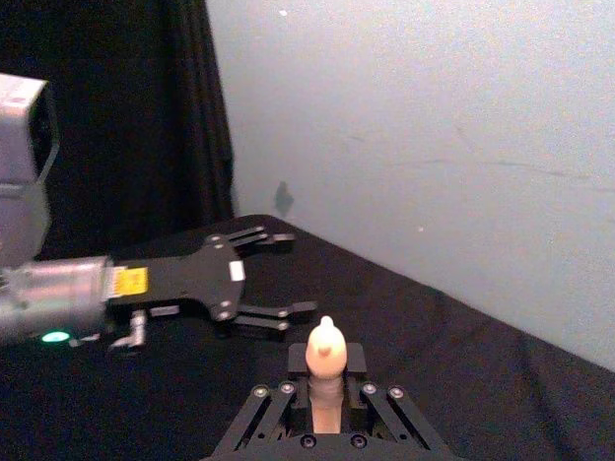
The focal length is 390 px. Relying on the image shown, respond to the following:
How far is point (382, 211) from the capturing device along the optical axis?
0.562 m

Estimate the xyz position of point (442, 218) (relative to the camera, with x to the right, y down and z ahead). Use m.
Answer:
(0.167, -0.015, 0.482)

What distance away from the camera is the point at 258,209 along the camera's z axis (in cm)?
87.4

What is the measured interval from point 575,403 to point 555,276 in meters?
0.121

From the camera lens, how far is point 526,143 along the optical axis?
378 mm

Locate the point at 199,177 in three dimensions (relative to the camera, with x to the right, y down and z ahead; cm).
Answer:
(-24.3, -11.9, 87.4)

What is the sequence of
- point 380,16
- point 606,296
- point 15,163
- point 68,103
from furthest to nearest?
1. point 68,103
2. point 380,16
3. point 606,296
4. point 15,163

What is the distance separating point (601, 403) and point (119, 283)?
1.311 feet

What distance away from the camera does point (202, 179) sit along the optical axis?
876 millimetres

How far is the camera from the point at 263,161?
801mm

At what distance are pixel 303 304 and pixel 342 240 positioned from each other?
0.378m

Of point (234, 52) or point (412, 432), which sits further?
point (234, 52)

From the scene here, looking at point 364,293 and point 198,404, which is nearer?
point 198,404

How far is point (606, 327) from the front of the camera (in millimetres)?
362

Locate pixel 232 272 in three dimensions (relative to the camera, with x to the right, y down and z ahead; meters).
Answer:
(-0.057, 0.032, 0.296)

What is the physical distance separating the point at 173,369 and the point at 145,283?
168 mm

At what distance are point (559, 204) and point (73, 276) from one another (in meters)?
0.418

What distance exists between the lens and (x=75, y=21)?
69.6 cm

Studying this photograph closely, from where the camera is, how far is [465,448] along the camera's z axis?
298 millimetres

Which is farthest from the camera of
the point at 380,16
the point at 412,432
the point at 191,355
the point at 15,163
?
the point at 380,16

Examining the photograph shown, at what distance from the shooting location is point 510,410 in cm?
32.4

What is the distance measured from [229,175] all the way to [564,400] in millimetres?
774

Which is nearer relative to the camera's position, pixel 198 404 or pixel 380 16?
pixel 198 404
